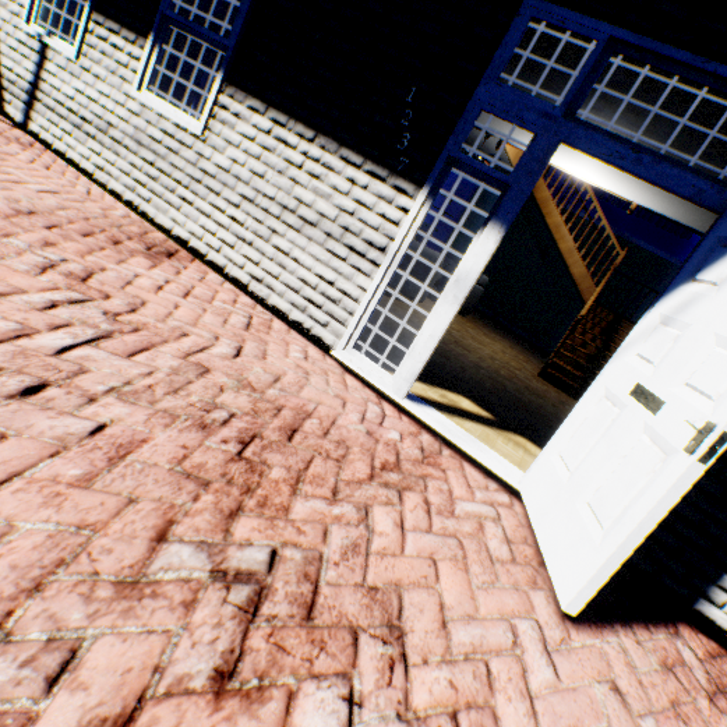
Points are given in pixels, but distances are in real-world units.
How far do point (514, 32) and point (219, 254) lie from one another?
301cm

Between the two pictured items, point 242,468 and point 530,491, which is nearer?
point 242,468

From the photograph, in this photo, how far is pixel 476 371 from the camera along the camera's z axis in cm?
584

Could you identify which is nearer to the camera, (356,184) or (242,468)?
(242,468)

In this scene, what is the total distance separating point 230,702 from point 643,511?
1836 mm

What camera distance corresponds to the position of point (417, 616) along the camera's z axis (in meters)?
1.85

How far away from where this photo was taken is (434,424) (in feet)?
11.5

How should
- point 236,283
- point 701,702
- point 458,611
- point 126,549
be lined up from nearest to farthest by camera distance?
point 126,549 → point 458,611 → point 701,702 → point 236,283

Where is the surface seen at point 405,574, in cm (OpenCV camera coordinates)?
(19, 95, 203)

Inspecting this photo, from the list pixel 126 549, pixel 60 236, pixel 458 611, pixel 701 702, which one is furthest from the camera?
pixel 60 236

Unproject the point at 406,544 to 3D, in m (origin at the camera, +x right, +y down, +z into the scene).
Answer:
(0.22, 0.89, 2.22)

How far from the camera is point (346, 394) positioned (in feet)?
11.3

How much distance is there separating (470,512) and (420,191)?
7.67 feet

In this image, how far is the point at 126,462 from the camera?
1.78m

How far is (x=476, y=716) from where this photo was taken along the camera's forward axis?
5.19 ft

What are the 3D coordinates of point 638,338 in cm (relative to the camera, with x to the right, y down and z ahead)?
(174, -16, 275)

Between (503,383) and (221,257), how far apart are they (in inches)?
154

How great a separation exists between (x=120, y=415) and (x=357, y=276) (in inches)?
86.6

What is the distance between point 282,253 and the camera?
3992 millimetres

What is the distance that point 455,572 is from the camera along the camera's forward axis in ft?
7.29

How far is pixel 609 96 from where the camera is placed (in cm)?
428

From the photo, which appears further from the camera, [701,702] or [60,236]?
[60,236]

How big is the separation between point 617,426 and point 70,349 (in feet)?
9.56
